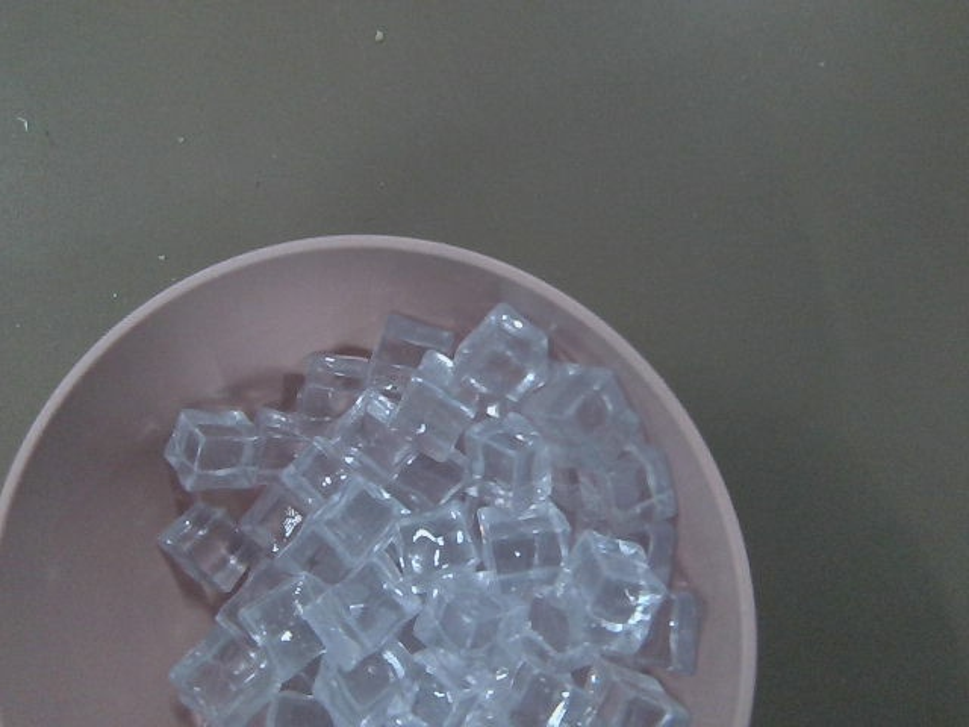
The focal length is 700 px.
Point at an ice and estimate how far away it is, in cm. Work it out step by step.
Pixel: (203, 541)
Opposite edges: (180, 517), (240, 577)
Size in the image = √((240 - 180)² + (577 - 517)²) = 85 px
True size ≈ 2.8 cm
Depth = focal length · true size / size in the image = 700 · 2.8 / 85 = 23.1 cm
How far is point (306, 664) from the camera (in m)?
0.21
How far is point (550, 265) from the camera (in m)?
0.28
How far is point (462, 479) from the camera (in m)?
0.22
